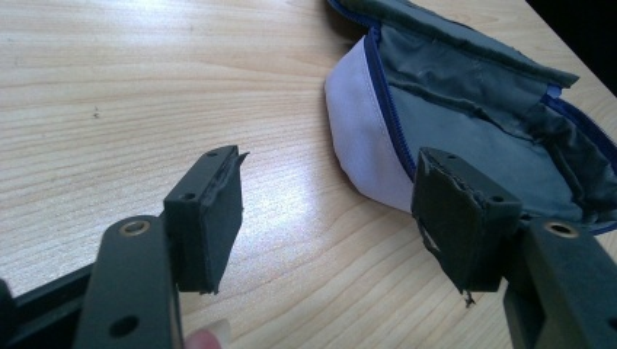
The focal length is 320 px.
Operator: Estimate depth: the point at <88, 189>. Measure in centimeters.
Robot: 12.1
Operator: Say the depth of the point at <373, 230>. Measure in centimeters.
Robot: 16.5
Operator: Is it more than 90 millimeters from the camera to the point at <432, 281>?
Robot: yes
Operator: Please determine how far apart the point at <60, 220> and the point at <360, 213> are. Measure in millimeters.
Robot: 129
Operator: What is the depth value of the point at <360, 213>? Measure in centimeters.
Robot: 16.7
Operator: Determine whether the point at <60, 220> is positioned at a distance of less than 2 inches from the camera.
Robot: no
